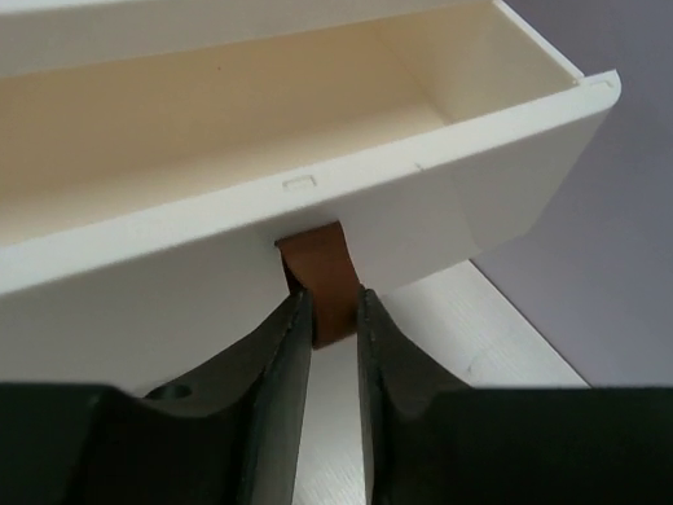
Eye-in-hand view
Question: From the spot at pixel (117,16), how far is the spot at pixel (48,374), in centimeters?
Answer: 10.7 cm

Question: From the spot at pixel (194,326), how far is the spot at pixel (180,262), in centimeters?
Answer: 3.6 cm

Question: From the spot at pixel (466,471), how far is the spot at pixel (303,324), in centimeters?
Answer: 9.6 cm

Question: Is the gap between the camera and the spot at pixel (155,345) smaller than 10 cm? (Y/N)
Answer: N

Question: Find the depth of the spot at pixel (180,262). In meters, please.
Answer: 0.133 m

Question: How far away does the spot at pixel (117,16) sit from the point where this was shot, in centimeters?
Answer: 15.1 cm

